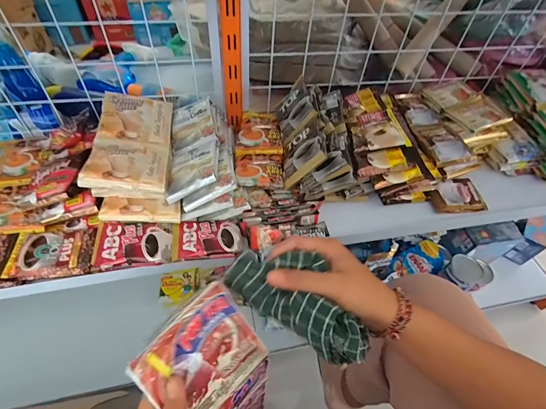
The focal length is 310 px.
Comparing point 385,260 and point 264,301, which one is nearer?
point 264,301

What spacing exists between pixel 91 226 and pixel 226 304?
0.955ft

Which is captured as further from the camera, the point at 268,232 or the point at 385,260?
the point at 385,260

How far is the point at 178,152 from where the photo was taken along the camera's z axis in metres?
0.537

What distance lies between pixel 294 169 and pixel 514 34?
53.0 cm

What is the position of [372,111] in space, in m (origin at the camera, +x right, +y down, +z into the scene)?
(0.184, -0.173, 0.575)

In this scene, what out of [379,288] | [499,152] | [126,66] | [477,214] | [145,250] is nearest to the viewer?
[379,288]

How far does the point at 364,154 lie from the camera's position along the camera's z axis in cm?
50.0

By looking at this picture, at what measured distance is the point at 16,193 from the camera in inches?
19.21

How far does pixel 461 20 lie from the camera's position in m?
0.611

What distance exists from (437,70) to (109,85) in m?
0.744

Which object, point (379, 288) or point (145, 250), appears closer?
point (379, 288)

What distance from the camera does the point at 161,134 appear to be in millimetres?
535

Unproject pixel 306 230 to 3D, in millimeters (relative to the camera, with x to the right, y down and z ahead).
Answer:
(51, 40, 474)

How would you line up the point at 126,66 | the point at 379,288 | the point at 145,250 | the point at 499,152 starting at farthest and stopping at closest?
the point at 126,66 > the point at 499,152 > the point at 145,250 > the point at 379,288

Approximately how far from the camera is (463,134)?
22.95 inches

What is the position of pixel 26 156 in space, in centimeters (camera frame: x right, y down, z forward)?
(-41.9, -8.2, 52.8)

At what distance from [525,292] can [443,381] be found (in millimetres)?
816

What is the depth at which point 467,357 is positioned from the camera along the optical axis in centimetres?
29.4

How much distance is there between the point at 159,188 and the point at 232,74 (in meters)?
0.238

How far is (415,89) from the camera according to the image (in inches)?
26.51

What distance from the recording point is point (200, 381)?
0.263m

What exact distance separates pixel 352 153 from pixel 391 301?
275mm
